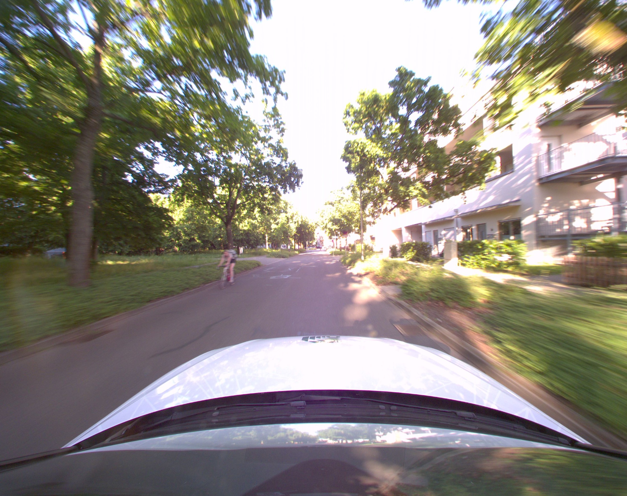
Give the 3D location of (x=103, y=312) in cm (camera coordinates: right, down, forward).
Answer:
(-501, 151, 548)

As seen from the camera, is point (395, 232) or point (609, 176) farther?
point (395, 232)

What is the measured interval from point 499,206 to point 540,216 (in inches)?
76.7

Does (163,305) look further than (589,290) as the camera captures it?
Yes

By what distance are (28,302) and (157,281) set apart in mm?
3430

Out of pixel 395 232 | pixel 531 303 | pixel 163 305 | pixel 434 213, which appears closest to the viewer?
pixel 531 303

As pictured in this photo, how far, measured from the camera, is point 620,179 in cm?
1206

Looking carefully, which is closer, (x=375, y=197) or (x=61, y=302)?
(x=61, y=302)

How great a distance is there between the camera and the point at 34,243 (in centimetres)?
2546

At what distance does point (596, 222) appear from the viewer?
39.6 feet

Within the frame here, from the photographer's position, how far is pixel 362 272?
41.0ft

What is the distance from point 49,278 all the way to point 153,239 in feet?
22.1

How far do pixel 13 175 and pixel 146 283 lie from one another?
1045cm

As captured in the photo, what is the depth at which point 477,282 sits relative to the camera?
5956 mm

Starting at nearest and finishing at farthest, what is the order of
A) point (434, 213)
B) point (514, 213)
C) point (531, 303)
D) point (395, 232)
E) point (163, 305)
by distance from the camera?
point (531, 303) → point (163, 305) → point (514, 213) → point (434, 213) → point (395, 232)

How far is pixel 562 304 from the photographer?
317 cm

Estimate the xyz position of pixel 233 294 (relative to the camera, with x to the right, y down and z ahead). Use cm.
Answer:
(-303, 168, 837)

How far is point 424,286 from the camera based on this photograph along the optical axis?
6.35 metres

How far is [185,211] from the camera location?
36.0m

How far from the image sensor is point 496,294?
5.12 metres

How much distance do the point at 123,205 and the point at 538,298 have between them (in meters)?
19.7

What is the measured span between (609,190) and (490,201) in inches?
196

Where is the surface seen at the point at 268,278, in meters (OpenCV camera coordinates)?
(-2.54, 1.62, 12.09)
